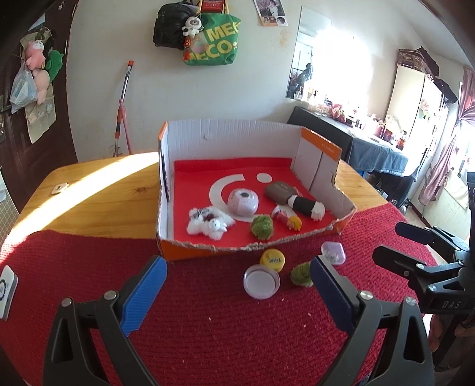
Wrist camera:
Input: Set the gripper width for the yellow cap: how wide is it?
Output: 3.0 cm
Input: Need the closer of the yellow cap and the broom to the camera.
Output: the yellow cap
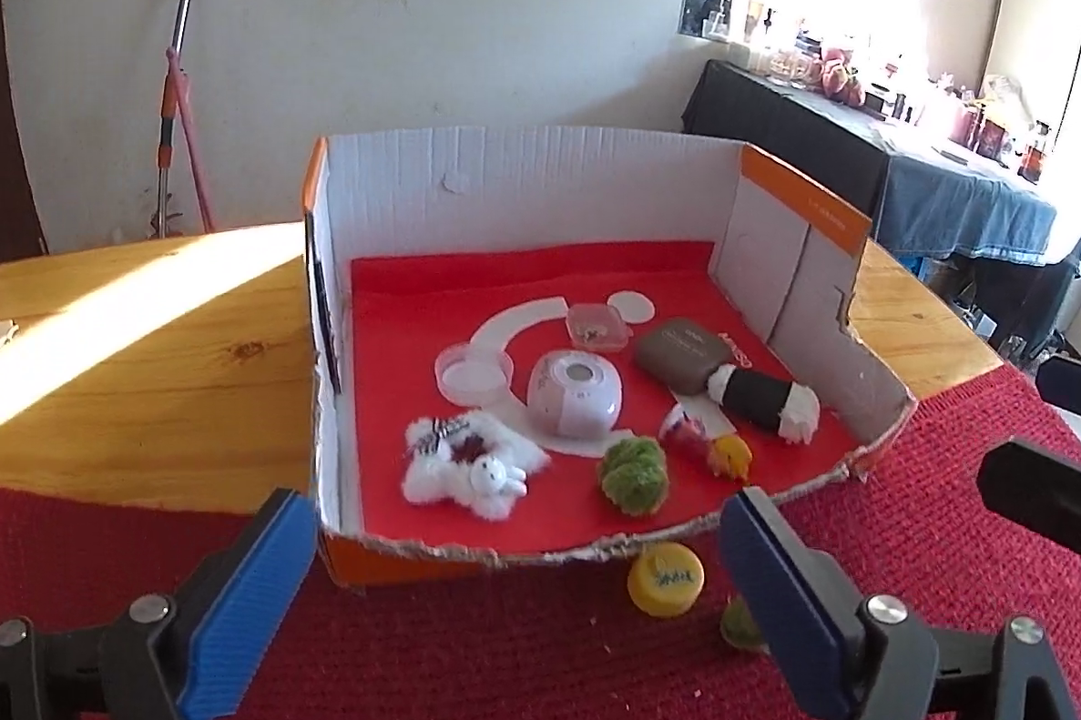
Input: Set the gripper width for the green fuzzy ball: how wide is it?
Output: 3.1 cm
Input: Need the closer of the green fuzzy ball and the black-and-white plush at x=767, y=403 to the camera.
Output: the green fuzzy ball
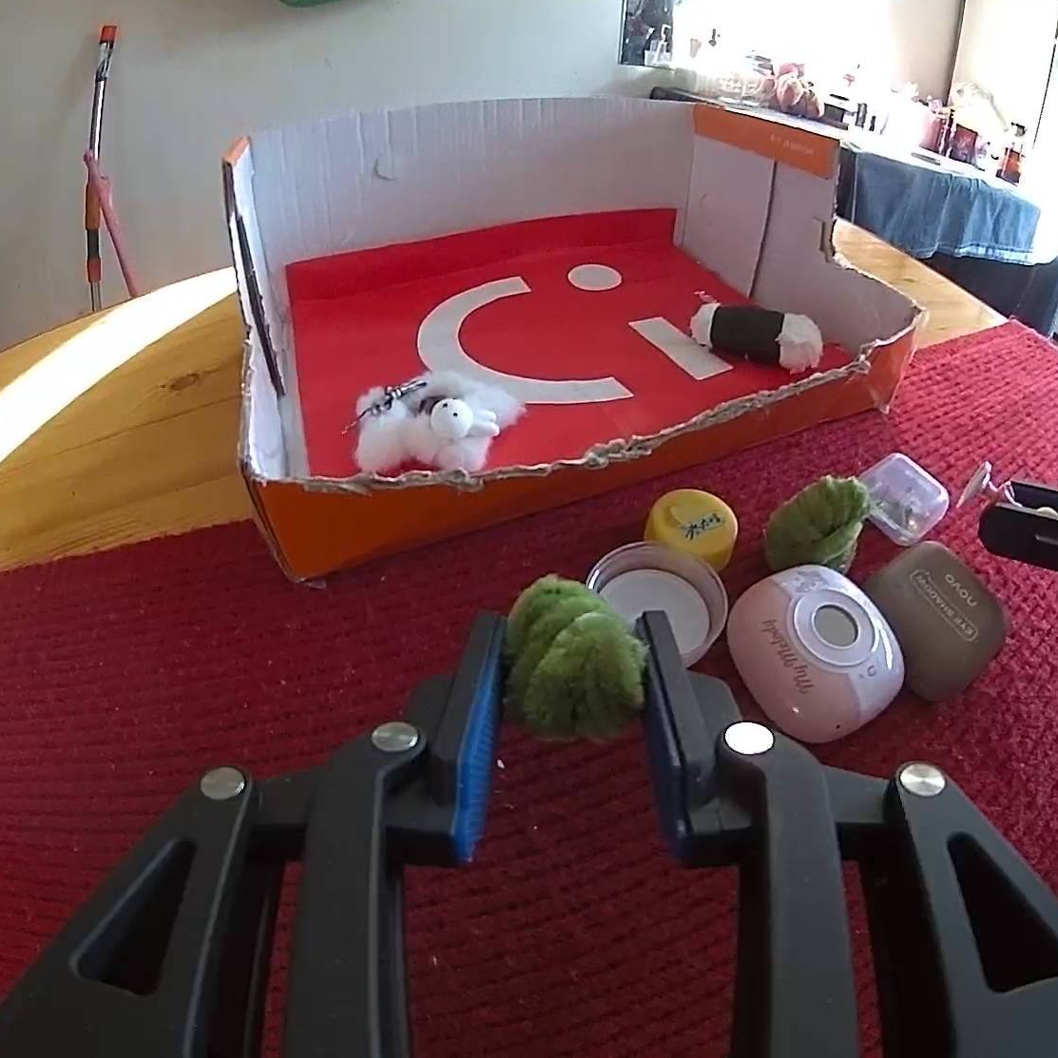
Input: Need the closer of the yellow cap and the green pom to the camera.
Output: the green pom
